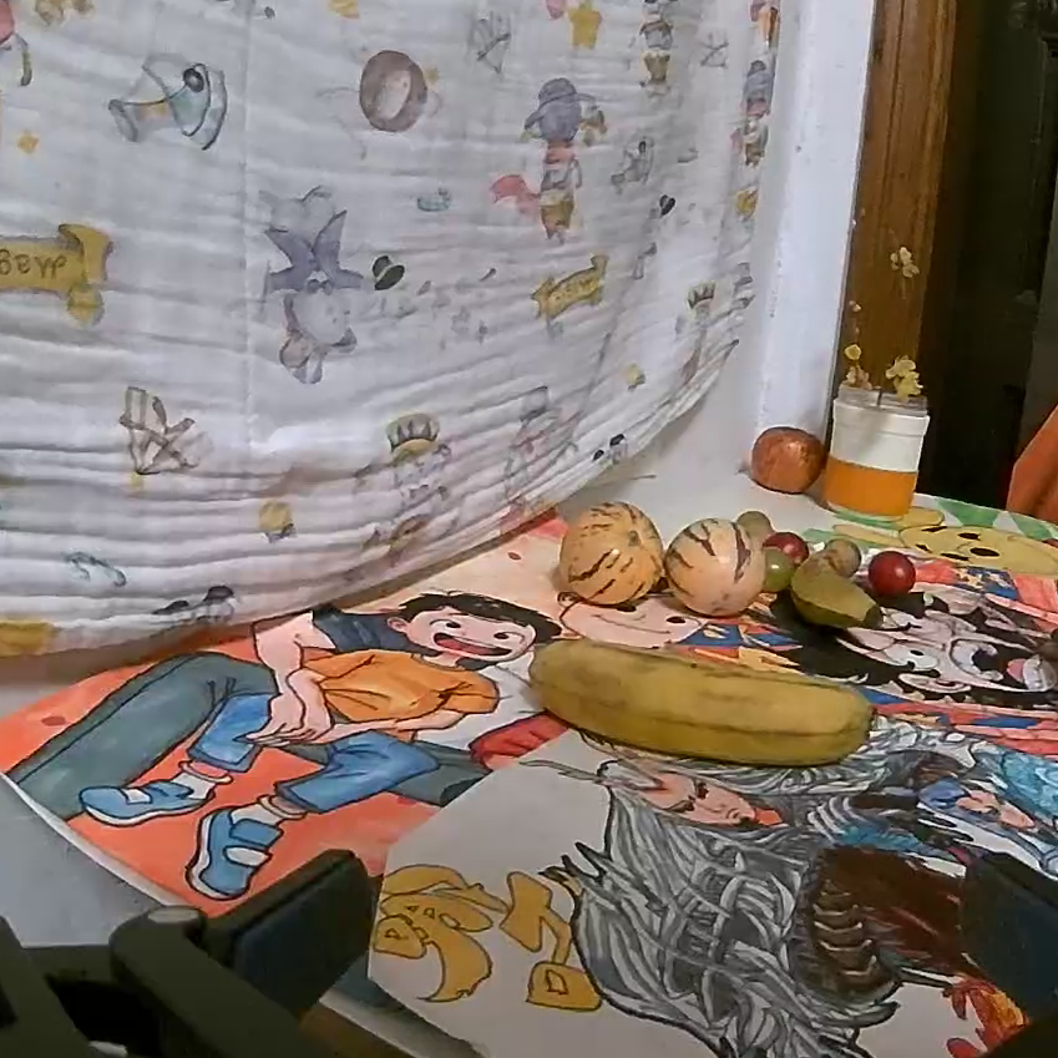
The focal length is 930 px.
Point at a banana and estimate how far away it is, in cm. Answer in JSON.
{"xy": [673, 703], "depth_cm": 32.2}
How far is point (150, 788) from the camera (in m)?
0.248
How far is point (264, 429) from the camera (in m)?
0.311
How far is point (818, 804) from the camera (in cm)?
30.5
